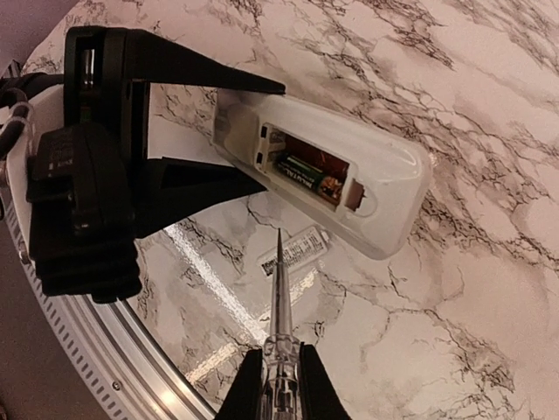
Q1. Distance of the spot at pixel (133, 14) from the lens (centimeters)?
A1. Roughly 32.4 centimeters from the viewpoint.

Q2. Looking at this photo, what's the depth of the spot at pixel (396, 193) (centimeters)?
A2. It's roughly 10.2 centimeters from the lens.

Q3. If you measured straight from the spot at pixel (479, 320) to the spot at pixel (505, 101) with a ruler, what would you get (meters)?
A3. It comes to 0.202 meters.

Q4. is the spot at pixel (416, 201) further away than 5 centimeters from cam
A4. Yes.

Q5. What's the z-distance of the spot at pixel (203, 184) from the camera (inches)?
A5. It's about 6.0 inches away.

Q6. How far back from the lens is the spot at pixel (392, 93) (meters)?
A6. I'd say 0.239 meters.

